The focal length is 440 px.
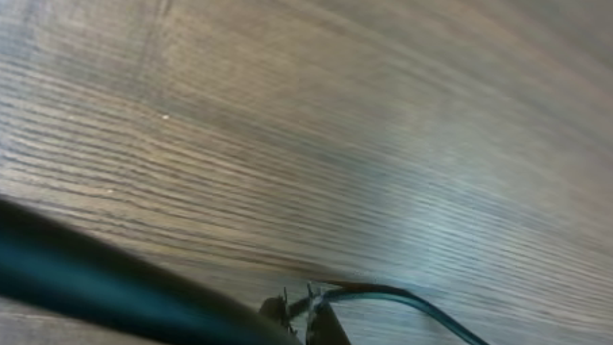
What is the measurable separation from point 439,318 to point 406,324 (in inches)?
0.77

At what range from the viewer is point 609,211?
0.274m

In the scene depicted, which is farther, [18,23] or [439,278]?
[439,278]

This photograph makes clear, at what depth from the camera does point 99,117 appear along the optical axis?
0.150 meters

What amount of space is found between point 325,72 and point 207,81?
49 mm

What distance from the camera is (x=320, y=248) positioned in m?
0.194

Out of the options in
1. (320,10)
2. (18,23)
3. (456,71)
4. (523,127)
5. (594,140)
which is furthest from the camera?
(594,140)

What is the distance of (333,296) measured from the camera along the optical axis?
20.2cm

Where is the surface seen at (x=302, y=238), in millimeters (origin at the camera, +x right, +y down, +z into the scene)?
(-2, 29, 190)

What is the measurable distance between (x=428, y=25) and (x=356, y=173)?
0.075 m

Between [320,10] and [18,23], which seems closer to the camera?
[18,23]

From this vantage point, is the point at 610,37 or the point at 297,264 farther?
the point at 610,37

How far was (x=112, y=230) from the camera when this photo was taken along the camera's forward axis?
0.159 metres

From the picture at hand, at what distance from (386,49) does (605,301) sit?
234 mm

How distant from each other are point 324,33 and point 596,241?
22.1 cm

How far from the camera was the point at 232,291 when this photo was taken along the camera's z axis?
18.2 centimetres

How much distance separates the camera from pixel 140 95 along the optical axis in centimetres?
15.4

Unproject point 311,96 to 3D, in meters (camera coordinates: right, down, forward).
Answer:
(0.002, -0.031, 0.181)

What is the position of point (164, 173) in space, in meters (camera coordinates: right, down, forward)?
(-0.053, 0.001, 0.162)

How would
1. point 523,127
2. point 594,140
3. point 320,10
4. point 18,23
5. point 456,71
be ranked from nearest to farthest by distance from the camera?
point 18,23 → point 320,10 → point 456,71 → point 523,127 → point 594,140

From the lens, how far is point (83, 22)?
0.143 m

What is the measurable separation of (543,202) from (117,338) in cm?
22.6

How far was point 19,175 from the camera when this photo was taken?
144 millimetres
